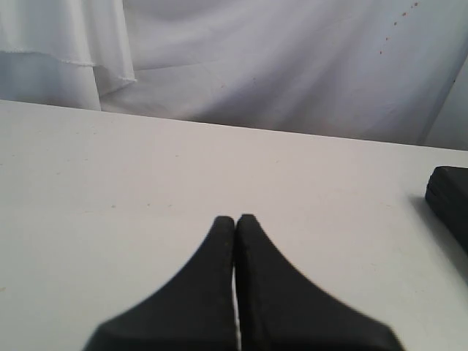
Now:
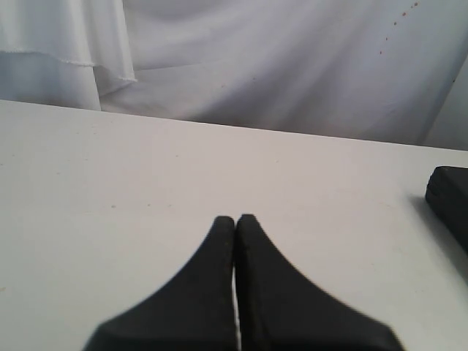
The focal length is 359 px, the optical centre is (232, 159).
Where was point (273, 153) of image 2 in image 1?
[273, 153]
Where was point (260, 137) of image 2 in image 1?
[260, 137]
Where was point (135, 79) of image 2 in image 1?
[135, 79]
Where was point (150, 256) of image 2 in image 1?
[149, 256]
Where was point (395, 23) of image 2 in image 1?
[395, 23]
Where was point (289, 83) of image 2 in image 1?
[289, 83]
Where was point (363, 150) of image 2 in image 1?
[363, 150]
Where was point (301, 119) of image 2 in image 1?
[301, 119]
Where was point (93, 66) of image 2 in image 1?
[93, 66]
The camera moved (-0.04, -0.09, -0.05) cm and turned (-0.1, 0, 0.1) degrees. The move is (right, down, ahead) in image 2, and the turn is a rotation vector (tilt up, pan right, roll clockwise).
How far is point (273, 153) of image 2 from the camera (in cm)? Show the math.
In image 1: (273, 153)
Lens distortion: small
Corrected for the turn = (273, 153) rotated by (0.1, 0, -0.1) degrees = (273, 152)
Shift in y = 152 - 153 = -1 px, too small to triangulate
Estimated depth ≈ 59.5 cm
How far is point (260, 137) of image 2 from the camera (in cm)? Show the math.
In image 1: (260, 137)
Lens distortion: small
Corrected for the turn = (260, 137) rotated by (0.1, 0, -0.1) degrees = (260, 136)
Shift in y = 136 - 137 = -1 px, too small to triangulate
Estimated depth ≈ 64.4 cm
